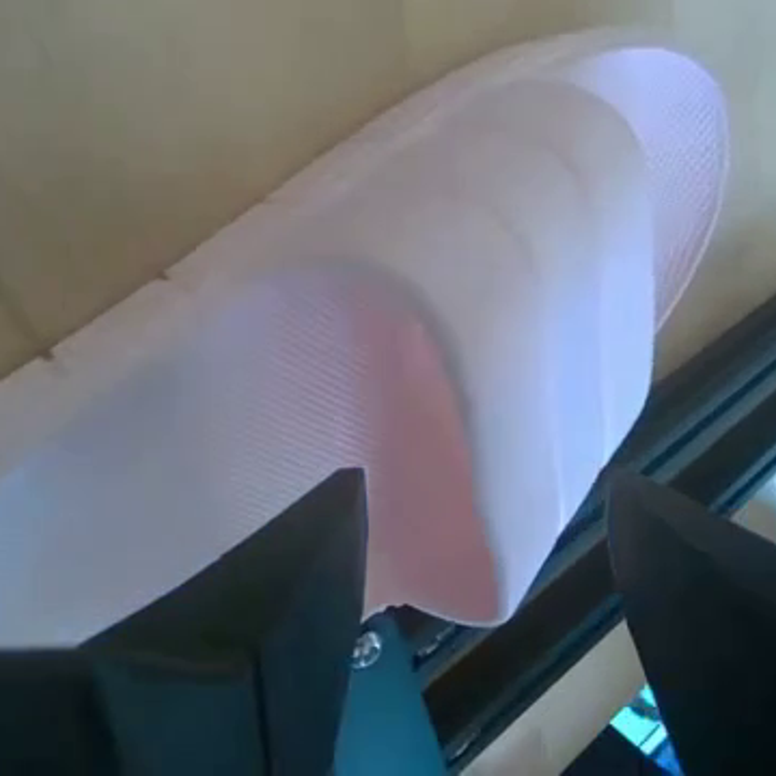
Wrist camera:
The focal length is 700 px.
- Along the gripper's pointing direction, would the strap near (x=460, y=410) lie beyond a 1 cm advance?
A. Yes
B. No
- A
